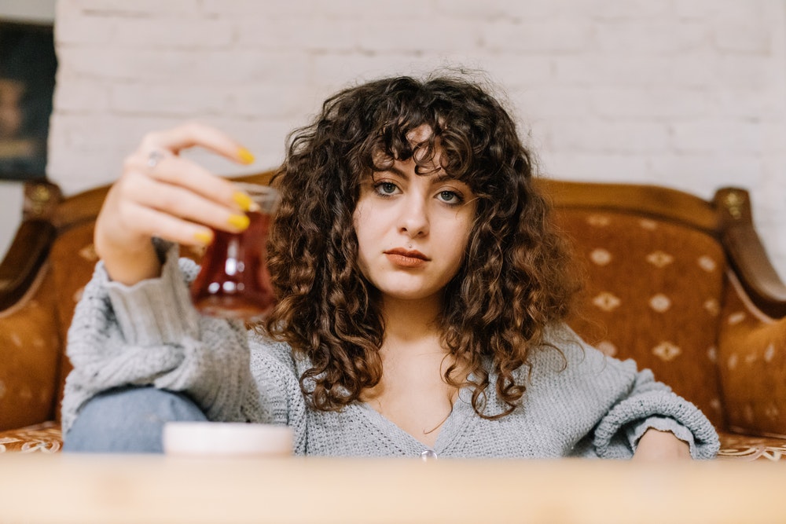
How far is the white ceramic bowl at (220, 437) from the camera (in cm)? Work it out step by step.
Endpoints: (162, 439), (293, 439)
Actual size ≈ 10.0 cm
Size in the image = 293 - 162 = 131 px
Focal length ≈ 740 px
Distance = focal length · actual size / size in the image = 740 · 10.0 / 131 = 56.5 cm
